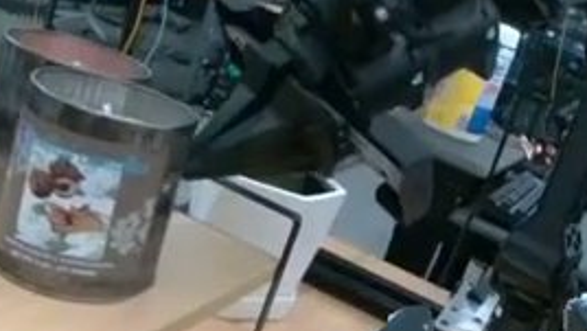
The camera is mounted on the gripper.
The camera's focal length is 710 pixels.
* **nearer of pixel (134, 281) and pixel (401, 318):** pixel (401, 318)
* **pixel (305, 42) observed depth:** 389 mm
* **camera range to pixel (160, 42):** 4608 mm
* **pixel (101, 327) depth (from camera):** 329 mm
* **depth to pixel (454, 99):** 1246 mm
